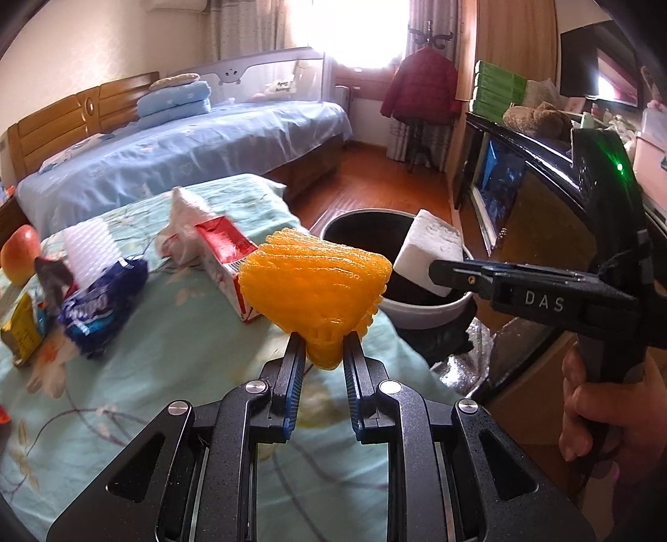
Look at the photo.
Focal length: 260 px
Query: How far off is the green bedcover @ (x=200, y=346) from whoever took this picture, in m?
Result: 0.167
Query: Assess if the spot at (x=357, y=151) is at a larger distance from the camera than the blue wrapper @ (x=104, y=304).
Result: Yes
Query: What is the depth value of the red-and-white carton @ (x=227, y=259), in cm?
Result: 17.7
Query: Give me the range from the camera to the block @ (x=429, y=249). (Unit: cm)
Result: 17.0
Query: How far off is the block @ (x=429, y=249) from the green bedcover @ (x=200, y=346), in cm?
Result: 17.8
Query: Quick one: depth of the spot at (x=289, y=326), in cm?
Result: 11.5
